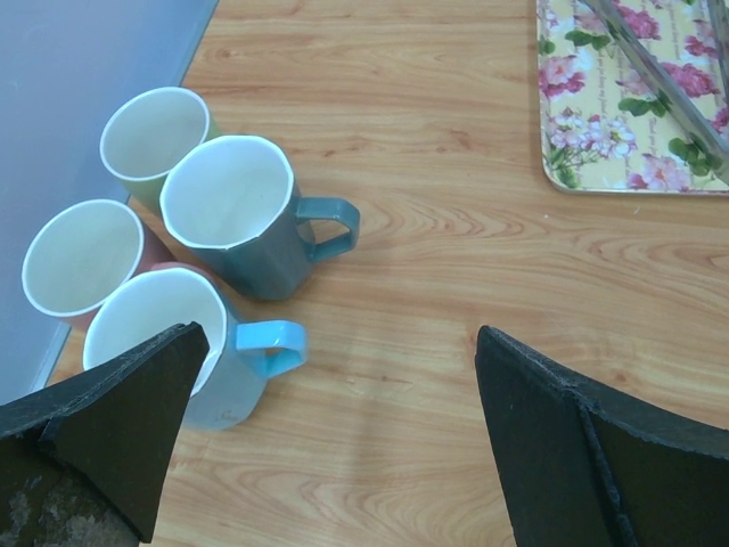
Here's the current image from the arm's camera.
- please estimate depth for pixel x=535, y=385
Give it in millimetres.
- 107 millimeters
- please estimate depth for pixel x=201, y=392
Give it in millimetres.
- 245 millimeters
- please estimate depth for pixel x=322, y=370
Give it in millimetres.
- 352 millimeters
- please estimate depth for pixel x=198, y=520
Give it in millimetres.
- 319 millimeters
